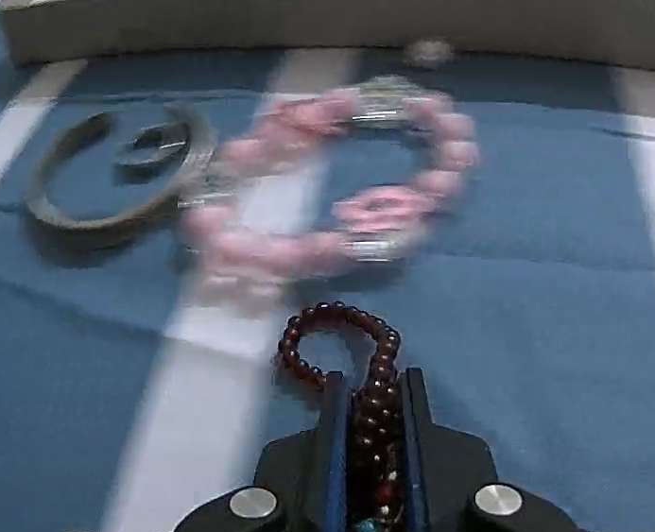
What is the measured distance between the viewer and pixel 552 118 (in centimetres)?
18.4

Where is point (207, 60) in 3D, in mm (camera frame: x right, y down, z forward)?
(-52, -86, 232)

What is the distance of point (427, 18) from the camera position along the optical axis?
20.2 cm

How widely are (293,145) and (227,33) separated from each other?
0.253 feet

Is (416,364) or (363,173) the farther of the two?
(363,173)

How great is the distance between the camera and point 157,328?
0.152m

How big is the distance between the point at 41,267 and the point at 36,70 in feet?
0.457

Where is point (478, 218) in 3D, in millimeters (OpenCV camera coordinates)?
(43, -13, 161)

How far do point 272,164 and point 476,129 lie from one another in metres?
0.068

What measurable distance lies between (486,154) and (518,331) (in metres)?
0.065

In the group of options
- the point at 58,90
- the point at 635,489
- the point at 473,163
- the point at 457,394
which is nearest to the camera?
the point at 635,489

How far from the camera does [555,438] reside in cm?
12.0

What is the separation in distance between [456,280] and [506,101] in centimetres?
8.0

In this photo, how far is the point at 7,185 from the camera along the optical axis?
20.1 centimetres

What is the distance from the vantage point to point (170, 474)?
0.127 meters

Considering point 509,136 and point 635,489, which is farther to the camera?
point 509,136

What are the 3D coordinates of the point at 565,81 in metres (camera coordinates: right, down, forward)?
(0.087, -0.068, 0.195)

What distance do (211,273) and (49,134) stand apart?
0.113 m

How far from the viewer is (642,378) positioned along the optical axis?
0.124 m

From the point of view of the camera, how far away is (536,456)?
0.118m

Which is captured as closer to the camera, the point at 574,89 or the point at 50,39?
the point at 574,89

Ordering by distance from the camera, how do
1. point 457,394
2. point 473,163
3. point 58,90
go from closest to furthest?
point 457,394
point 473,163
point 58,90

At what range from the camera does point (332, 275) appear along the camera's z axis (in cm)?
15.3
